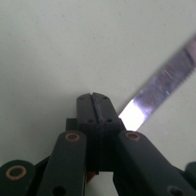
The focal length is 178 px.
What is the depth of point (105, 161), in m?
0.078
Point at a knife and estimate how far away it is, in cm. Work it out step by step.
Location: (172, 73)
Edge pixels: (166, 61), (185, 79)
Size in the image = sqrt((185 - 166)^2 + (79 - 61)^2) = 26 px
True size: about 1.6 cm
Depth = focal length * true size / size in the image = 178 * 1.6 / 26 = 11.0 cm
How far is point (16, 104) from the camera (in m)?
0.114
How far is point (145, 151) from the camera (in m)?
0.062
